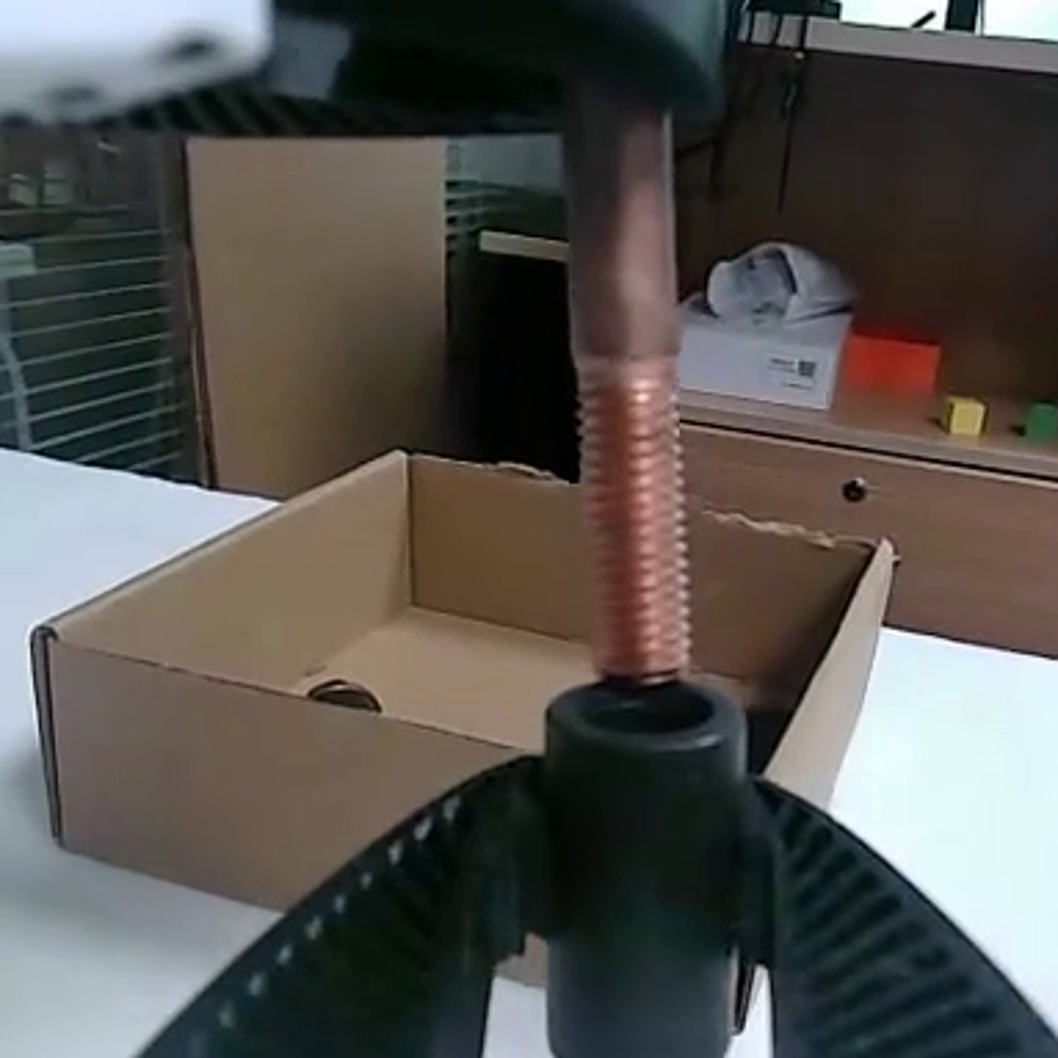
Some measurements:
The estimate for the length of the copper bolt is 5.6 cm.
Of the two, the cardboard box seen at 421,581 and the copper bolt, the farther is the cardboard box.
